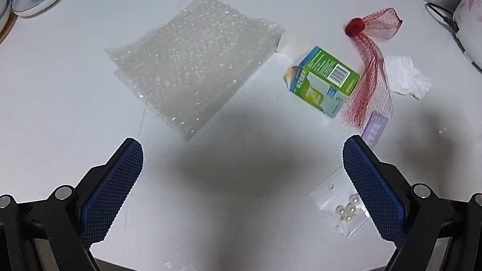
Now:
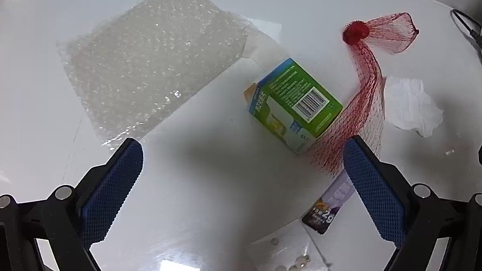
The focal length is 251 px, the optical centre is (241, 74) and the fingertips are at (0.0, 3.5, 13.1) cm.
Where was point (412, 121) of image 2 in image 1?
[408, 88]
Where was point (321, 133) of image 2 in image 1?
[348, 95]
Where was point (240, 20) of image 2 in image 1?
[269, 23]
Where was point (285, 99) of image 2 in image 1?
[321, 73]
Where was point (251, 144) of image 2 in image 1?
[296, 114]
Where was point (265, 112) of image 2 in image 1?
[305, 87]
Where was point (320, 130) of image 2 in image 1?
[348, 92]
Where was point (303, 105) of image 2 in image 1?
[334, 76]
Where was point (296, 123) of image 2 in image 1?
[332, 88]
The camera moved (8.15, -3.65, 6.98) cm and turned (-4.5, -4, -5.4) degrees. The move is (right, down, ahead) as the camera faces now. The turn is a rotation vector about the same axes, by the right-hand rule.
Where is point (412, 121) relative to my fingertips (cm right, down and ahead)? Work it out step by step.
Same point in image 1: (408, 88)
Lens distortion: too large to triangulate
Estimated depth ≈ 26.3 cm
Right of the camera ≈ 22.0 cm
Down from the camera ≈ 6.1 cm
Offset = (right, down, depth) − fingertips = (22.0, 6.1, 26.3) − (0.0, 3.5, 13.1) = (22.0, 2.6, 13.2) cm
Between the fingers? no
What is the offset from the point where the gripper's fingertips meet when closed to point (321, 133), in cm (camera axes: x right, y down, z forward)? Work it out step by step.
Same point in image 1: (348, 95)
Lens distortion: too large to triangulate
Estimated depth ≈ 20.8 cm
Right of the camera ≈ 7.0 cm
Down from the camera ≈ 5.2 cm
Offset = (right, down, depth) − fingertips = (7.0, 5.2, 20.8) − (0.0, 3.5, 13.1) = (7.0, 1.7, 7.7) cm
Between the fingers? no
